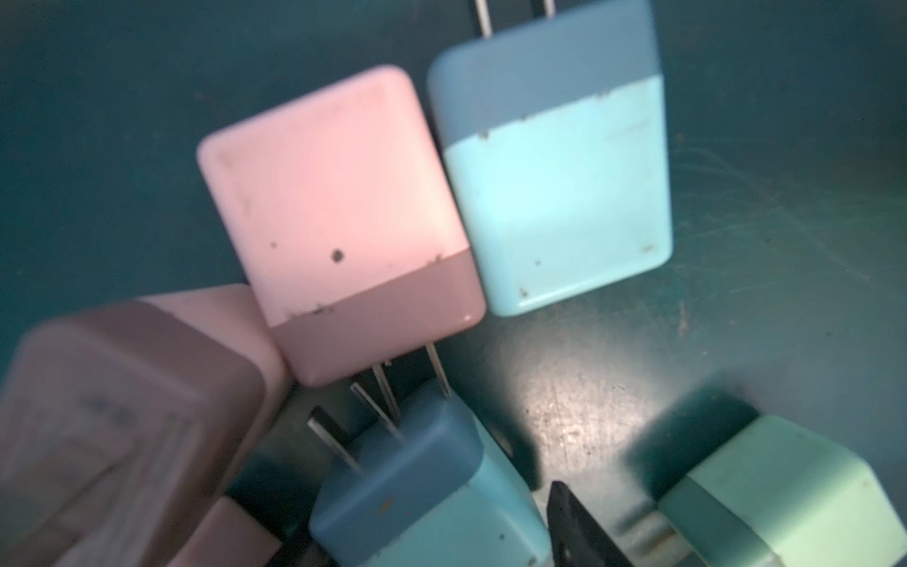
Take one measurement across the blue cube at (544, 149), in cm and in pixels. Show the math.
Physical size ≈ 4.2 cm
Edges: (445, 166), (666, 130)
Size in the image = √((666 − 445)² + (166 − 130)²) = 224 px
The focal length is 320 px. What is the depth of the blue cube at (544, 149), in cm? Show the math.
Depth = focal length × physical size ÷ size in the image = 320 × 4.2 ÷ 224 = 6.0 cm
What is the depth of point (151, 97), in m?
0.069
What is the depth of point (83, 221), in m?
0.073
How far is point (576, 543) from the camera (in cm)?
7.0
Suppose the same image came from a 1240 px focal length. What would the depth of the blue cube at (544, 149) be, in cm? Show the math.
Depth = focal length × physical size ÷ size in the image = 1240 × 4.2 ÷ 224 = 23.2 cm
